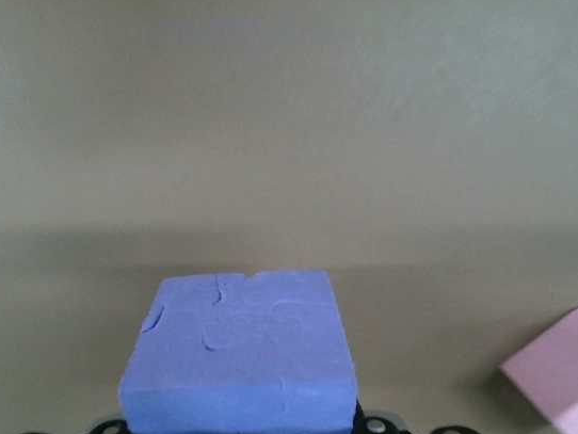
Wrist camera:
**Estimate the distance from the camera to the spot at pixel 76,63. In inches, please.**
9.8

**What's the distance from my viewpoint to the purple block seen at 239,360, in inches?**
4.4

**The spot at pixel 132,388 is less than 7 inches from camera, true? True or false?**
True.

